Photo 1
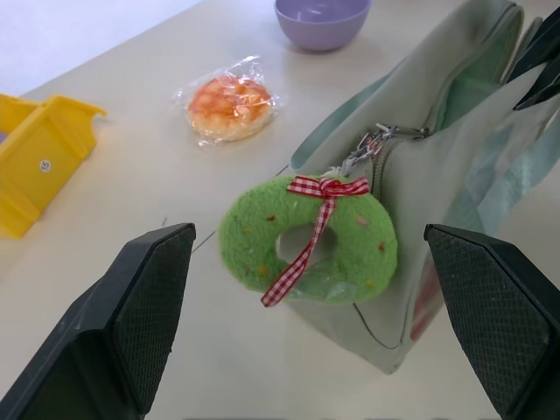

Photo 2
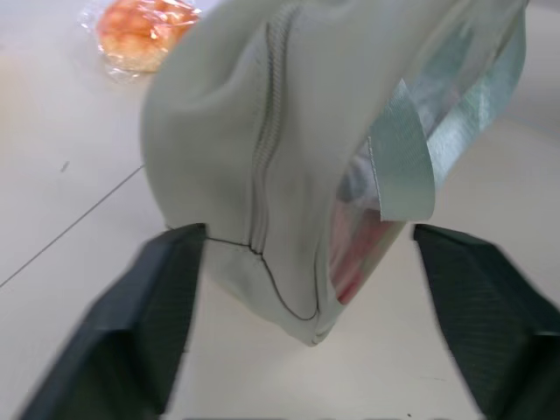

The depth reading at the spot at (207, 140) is 10.6 centimetres.
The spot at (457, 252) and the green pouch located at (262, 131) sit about 6.1 centimetres from each other.
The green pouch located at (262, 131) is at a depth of 10.2 centimetres.
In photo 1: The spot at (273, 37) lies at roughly 51.1 centimetres from the camera.
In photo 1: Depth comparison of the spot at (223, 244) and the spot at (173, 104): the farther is the spot at (173, 104).
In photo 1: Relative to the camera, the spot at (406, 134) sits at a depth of 16.2 centimetres.
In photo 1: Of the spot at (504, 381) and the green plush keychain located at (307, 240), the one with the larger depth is the green plush keychain located at (307, 240).
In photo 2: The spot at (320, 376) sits 18.2 centimetres from the camera.
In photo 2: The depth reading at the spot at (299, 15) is 9.3 centimetres.
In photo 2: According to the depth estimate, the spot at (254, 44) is 9.6 centimetres from the camera.
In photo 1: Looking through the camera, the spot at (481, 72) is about 18.8 centimetres away.
